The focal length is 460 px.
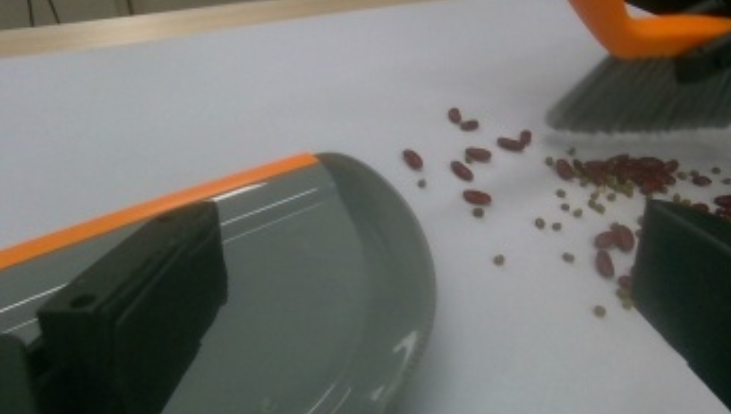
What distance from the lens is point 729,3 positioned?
25.8 cm

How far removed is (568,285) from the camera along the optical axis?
0.217m

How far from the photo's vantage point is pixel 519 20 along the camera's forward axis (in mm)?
473

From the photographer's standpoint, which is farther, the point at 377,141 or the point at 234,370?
the point at 377,141

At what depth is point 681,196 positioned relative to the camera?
0.278m

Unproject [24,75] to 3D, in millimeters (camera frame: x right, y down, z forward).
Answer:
(-214, -83, 294)

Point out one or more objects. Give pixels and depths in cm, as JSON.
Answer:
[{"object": "dustpan", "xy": [304, 287], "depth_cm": 19.9}, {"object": "grey bristles", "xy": [657, 96], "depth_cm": 28.2}, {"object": "beans", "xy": [621, 173], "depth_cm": 28.5}]

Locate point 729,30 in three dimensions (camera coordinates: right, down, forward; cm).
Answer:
(20.3, -9.8, 24.4)

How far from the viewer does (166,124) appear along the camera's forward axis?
274 mm

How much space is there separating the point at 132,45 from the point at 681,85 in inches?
14.73

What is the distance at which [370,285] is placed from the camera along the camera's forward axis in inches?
8.02

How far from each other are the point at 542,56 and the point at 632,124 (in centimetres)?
14.8

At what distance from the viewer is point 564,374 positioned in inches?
7.19

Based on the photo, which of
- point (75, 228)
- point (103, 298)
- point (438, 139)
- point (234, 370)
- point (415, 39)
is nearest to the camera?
point (103, 298)

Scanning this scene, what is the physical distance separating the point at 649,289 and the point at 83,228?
0.704 feet

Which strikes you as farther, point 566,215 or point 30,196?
point 566,215

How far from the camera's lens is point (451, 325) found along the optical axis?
194mm

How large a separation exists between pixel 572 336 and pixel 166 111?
10.03 inches
